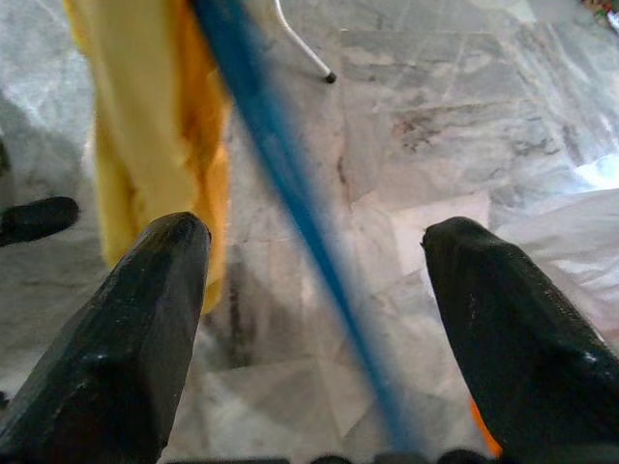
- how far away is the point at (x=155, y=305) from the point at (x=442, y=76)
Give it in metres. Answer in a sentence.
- The distance from the point at (x=442, y=76) to the point at (x=155, y=305) is 1.455 metres.
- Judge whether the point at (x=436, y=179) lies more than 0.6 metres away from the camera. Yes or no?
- yes
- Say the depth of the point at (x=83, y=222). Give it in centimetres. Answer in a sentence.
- The range from the camera to the point at (x=83, y=222) is 80.2 centimetres.
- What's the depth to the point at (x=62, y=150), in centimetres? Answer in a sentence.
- The point at (x=62, y=150) appears at a camera distance of 83.9 centimetres.
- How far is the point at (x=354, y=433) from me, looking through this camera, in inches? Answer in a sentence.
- The depth of the point at (x=354, y=433) is 33.5 inches.
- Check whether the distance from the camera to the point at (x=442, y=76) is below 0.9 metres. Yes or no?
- no
